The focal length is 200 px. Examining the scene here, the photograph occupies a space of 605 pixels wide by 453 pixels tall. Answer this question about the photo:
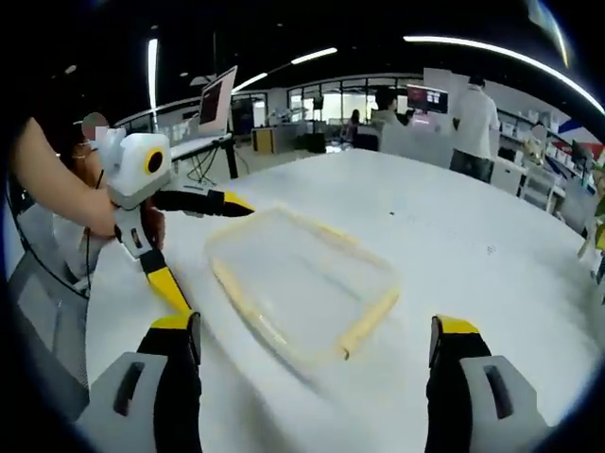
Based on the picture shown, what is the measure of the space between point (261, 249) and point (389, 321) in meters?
0.203

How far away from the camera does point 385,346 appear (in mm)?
155

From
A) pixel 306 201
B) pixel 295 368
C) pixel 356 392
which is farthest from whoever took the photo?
pixel 306 201

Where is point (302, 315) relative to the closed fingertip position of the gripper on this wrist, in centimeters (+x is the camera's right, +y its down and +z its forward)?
(-1.9, 3.4, 6.7)

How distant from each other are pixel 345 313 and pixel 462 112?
2.494 m

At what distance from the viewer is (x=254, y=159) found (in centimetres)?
437.0

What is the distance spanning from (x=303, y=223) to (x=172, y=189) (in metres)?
0.223

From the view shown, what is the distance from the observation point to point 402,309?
19.0cm

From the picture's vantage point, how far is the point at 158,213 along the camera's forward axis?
0.196 meters

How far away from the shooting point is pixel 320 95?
4474 millimetres

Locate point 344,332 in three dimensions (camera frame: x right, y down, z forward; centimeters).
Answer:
(3.3, 10.0, 17.4)

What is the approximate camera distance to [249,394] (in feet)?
0.394

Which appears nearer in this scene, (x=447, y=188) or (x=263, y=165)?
(x=447, y=188)

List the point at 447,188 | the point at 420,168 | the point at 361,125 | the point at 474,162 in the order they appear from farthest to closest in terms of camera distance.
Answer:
the point at 361,125 > the point at 474,162 > the point at 420,168 > the point at 447,188

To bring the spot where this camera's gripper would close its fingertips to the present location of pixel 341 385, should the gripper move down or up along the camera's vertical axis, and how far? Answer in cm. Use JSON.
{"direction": "down", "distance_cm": 7.4}

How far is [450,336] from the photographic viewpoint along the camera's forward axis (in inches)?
2.55

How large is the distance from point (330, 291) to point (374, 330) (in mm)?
70

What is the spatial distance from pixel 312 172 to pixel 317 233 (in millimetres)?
363

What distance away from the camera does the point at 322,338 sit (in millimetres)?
171

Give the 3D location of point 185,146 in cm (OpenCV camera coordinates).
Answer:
(-43.5, -29.1, 56.0)

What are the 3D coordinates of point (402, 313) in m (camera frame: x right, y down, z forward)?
(0.098, 0.090, 0.185)

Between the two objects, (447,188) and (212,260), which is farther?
(447,188)

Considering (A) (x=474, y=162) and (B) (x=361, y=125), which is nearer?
(A) (x=474, y=162)

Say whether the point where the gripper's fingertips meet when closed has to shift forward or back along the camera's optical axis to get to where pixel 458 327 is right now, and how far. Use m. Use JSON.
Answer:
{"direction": "back", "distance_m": 0.058}

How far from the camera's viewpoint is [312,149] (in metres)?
4.661

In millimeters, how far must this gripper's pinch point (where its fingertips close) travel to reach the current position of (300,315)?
78

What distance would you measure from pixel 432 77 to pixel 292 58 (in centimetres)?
365.1
